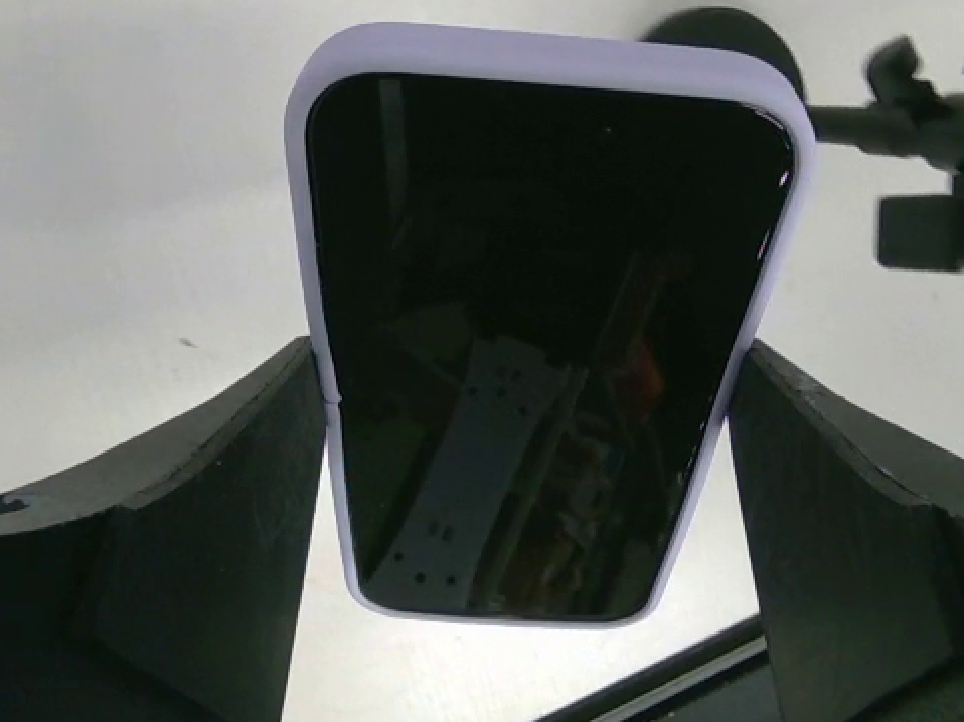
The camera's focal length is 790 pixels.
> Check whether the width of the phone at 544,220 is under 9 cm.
yes
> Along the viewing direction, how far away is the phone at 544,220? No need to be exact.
Looks like 12 cm.
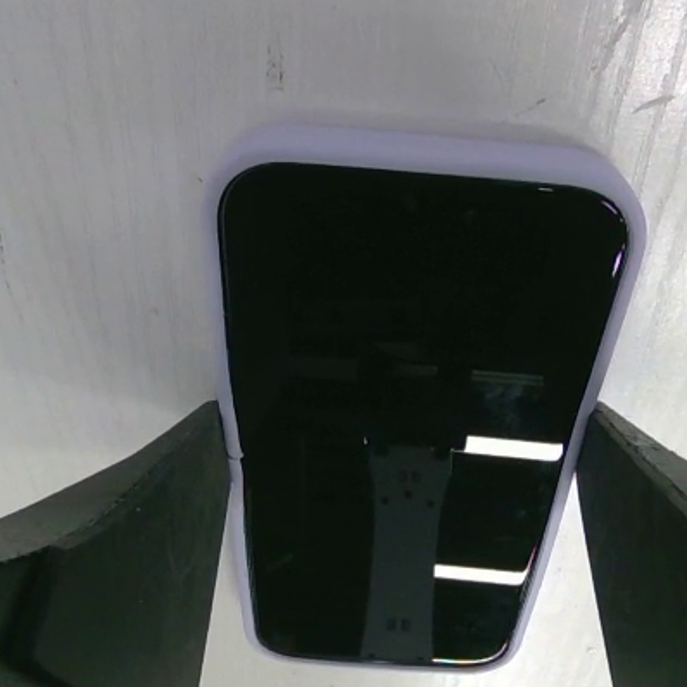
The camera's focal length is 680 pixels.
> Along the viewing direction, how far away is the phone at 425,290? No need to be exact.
Looks like 12 cm.
